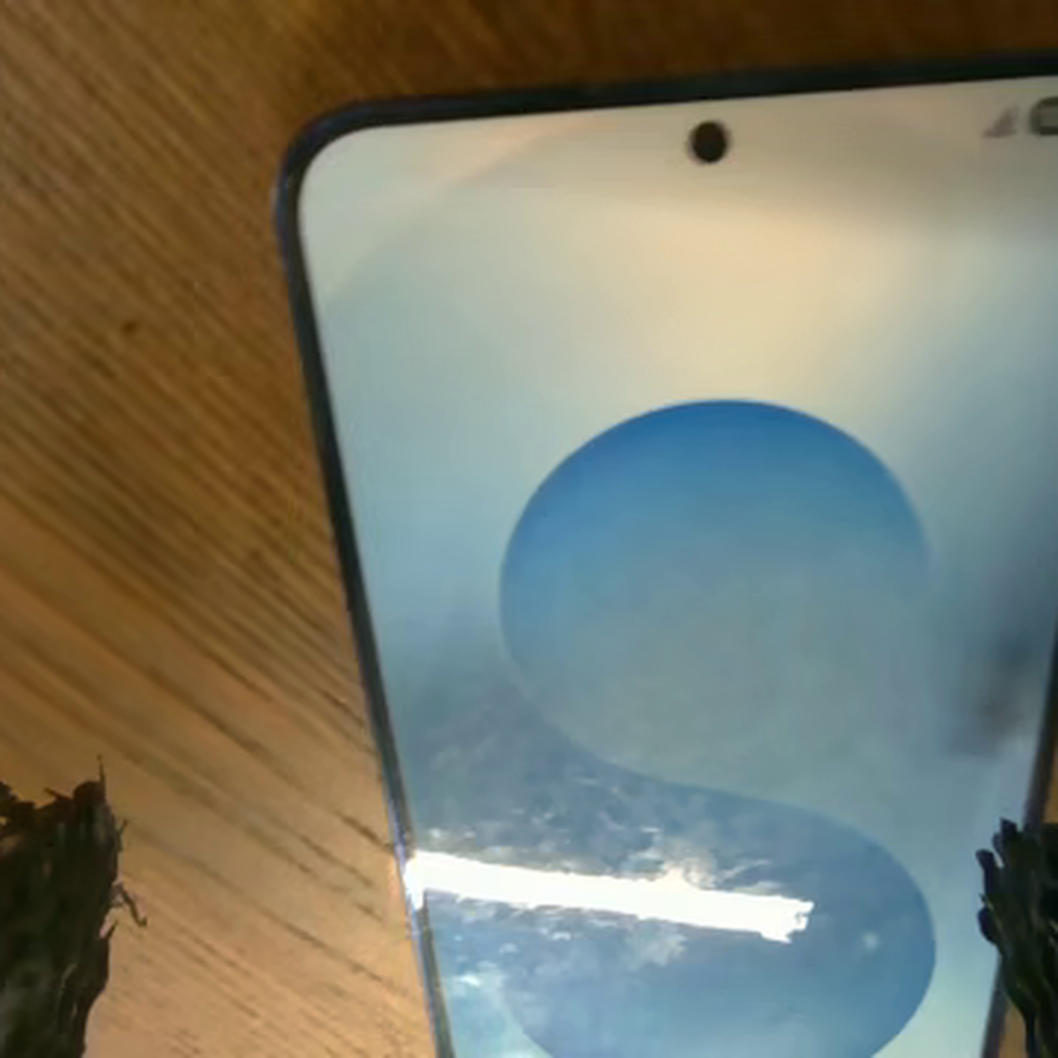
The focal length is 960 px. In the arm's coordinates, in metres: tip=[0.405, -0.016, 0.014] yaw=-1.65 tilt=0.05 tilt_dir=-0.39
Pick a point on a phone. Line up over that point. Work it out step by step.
Phone: pixel (718, 312)
Going straight down, the gripper lands at: (562, 768)
Offset right in the image ≈ 0.014 m
Offset up in the image ≈ 0.052 m
Image right, in the arm's axes = (cos(yaw), sin(yaw)) = (cos(-1.65), sin(-1.65)) = (-0.079, -0.997)
Image up, in the arm's axes = (-sin(yaw), cos(yaw)) = (0.997, -0.079)
Move = offset right × image right + offset up × image up = 0.014 × (-0.079, -0.997) + 0.052 × (0.997, -0.079) = (0.051, -0.018) m
Goal = tip + move = (0.405, -0.016) + (0.051, -0.018) = (0.456, -0.034) m
Distance to move = √(0.051² + (-0.018)²) = 0.054 m
Already lined up (within 0.02 m)? 0.054 ≥ 0.02, so no
